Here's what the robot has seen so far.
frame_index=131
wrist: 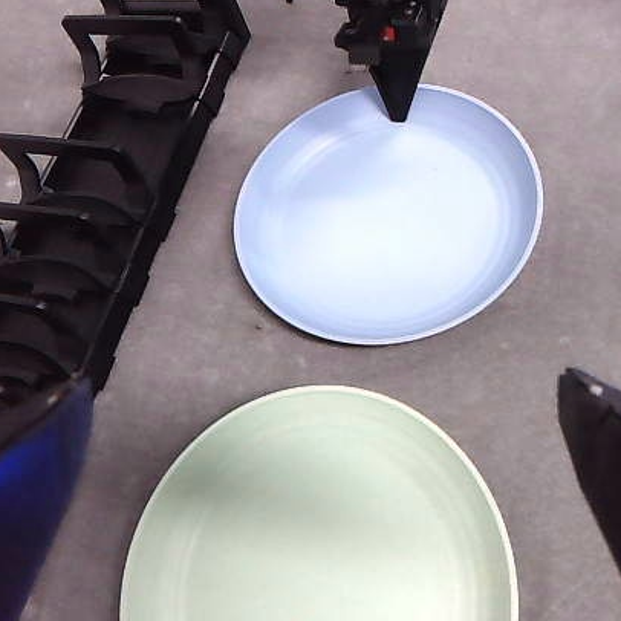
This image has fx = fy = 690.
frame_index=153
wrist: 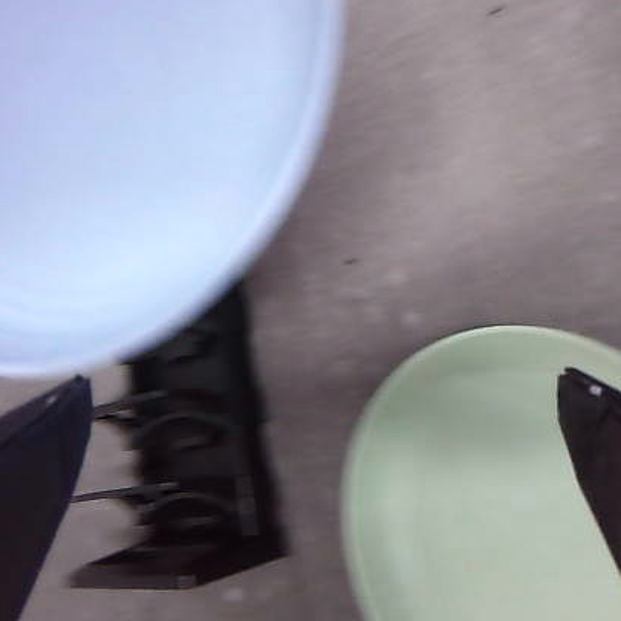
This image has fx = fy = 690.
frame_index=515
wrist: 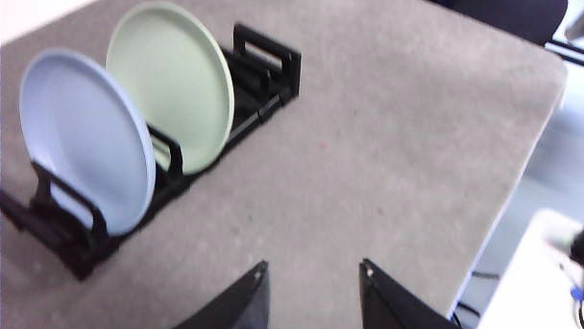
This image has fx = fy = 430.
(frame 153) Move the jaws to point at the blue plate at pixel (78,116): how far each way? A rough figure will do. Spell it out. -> nine centimetres left and three centimetres up
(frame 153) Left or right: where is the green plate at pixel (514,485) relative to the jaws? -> right
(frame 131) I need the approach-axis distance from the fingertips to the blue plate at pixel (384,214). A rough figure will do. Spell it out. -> thirty-three centimetres
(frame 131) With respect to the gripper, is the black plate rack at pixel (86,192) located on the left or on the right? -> left
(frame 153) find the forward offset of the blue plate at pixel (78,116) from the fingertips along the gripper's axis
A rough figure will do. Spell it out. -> fifteen centimetres
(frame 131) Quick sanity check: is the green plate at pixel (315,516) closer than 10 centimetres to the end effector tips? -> no
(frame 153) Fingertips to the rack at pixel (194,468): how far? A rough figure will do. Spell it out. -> thirty-five centimetres
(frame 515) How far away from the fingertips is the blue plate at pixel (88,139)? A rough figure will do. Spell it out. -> forty-three centimetres
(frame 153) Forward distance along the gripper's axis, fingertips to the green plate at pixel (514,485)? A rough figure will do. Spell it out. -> seventeen centimetres
